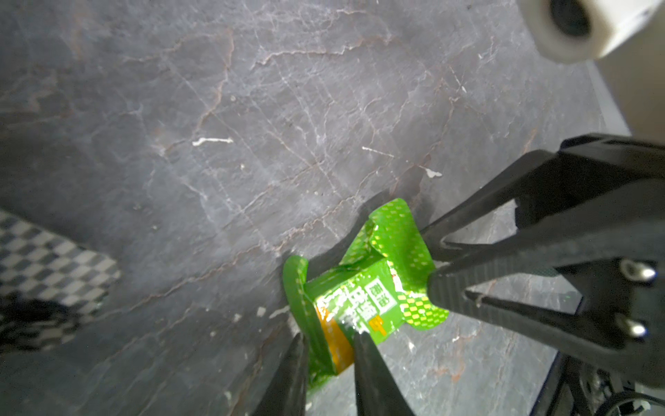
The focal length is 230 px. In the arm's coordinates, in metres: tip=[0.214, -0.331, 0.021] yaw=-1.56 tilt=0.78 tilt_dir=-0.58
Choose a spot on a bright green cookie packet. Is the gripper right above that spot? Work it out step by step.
Bright green cookie packet: pixel (368, 295)
Going straight down, the gripper lands at: (330, 342)
Error right in the image: about 0.016 m
Error up in the image: about 0.016 m
Image right, in the arm's axes = (cos(yaw), sin(yaw)) = (cos(-1.56), sin(-1.56)) = (0.011, -1.000)
Image up, in the arm's axes = (-sin(yaw), cos(yaw)) = (1.000, 0.011)
Move = error right * image right + error up * image up = 0.016 * (0.011, -1.000) + 0.016 * (1.000, 0.011) = (0.016, -0.016) m
New position = tip + move = (0.214, -0.331) + (0.016, -0.016) = (0.230, -0.347) m
Distance to move = sqrt(0.016^2 + (-0.016)^2) = 0.023 m
Lined up (within 0.02 m)? 0.023 >= 0.02, so no
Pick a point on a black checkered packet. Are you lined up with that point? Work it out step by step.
Black checkered packet: pixel (56, 278)
Going straight down, the gripper lands at: (330, 342)
Error right in the image: about -0.081 m
Error up in the image: about 0.028 m
Image right, in the arm's axes = (cos(yaw), sin(yaw)) = (cos(-1.56), sin(-1.56)) = (0.011, -1.000)
Image up, in the arm's axes = (-sin(yaw), cos(yaw)) = (1.000, 0.011)
Move = error right * image right + error up * image up = -0.081 * (0.011, -1.000) + 0.028 * (1.000, 0.011) = (0.027, 0.081) m
New position = tip + move = (0.214, -0.331) + (0.027, 0.081) = (0.241, -0.250) m
Distance to move = sqrt(0.027^2 + 0.081^2) = 0.085 m
Lined up (within 0.02 m)? 0.085 >= 0.02, so no
